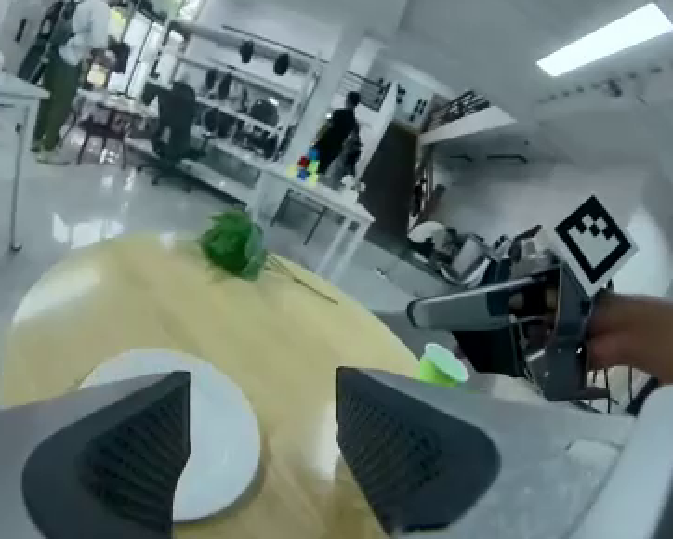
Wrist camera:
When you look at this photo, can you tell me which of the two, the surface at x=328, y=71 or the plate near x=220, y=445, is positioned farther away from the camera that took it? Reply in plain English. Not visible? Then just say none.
Between the surface at x=328, y=71 and the plate near x=220, y=445, the one lying at greater depth is the surface at x=328, y=71.
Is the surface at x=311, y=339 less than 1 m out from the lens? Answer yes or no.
yes
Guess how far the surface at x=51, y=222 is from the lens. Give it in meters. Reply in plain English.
From the look of it, the surface at x=51, y=222 is 1.09 m from the camera.
